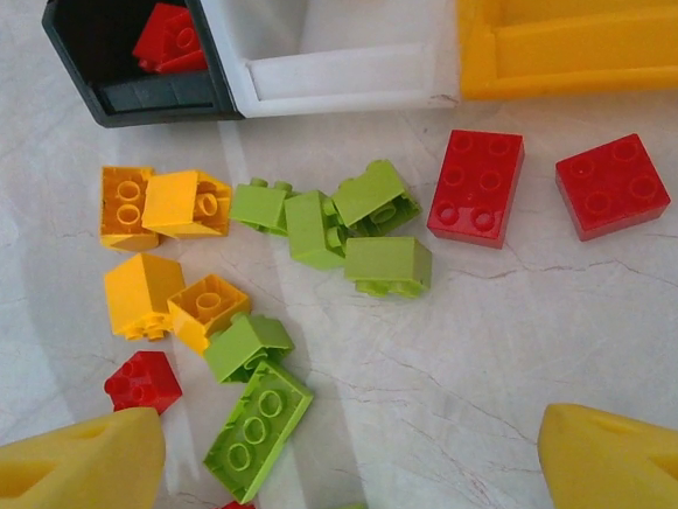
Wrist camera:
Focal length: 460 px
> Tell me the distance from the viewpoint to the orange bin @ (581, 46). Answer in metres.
Its depth is about 0.174 metres.
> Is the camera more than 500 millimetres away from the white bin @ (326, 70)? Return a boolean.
false
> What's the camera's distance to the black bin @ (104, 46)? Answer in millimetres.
I'd say 302 millimetres.
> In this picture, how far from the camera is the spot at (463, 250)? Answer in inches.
About 8.5 inches.
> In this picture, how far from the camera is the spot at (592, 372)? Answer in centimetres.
It's about 18.4 centimetres away.
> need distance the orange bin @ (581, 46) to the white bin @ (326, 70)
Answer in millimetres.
~110 millimetres
